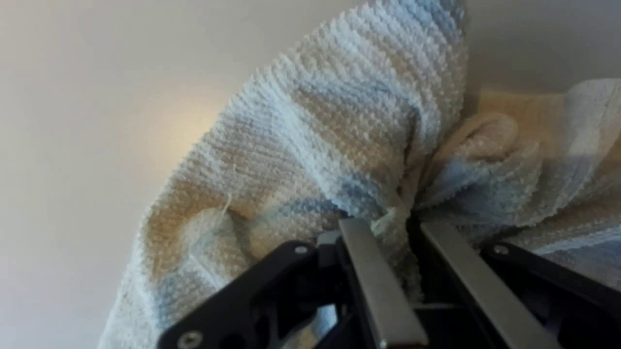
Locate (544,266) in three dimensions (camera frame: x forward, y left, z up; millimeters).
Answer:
(113, -73, -29)

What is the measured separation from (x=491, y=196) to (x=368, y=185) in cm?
4.8

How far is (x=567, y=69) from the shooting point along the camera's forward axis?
0.556 ft

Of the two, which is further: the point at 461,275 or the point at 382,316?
the point at 461,275

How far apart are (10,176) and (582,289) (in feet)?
0.85

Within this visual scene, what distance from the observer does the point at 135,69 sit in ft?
0.60

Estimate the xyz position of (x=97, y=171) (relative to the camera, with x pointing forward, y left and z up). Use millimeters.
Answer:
(189, 114, 3)

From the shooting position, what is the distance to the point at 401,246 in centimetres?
13.0

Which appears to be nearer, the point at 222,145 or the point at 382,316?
the point at 382,316

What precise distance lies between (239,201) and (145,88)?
0.08 meters

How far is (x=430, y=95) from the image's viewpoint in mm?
123

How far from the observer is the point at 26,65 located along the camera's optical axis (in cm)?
18.8

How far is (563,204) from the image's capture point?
0.13 metres

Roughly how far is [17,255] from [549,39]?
11.67 inches

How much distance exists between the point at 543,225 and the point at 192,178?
144 mm

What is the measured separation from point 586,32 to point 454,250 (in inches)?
5.36

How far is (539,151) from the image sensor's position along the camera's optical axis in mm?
133

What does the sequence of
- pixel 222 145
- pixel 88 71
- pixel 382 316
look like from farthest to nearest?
pixel 88 71 > pixel 222 145 > pixel 382 316

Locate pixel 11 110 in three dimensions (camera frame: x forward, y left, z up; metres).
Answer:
(0.191, 0.161, 0.035)

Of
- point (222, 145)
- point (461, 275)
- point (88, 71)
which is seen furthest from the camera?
point (88, 71)

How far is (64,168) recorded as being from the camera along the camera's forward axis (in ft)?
0.62

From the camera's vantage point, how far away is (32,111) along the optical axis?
0.19 metres

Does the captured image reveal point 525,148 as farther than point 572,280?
Yes
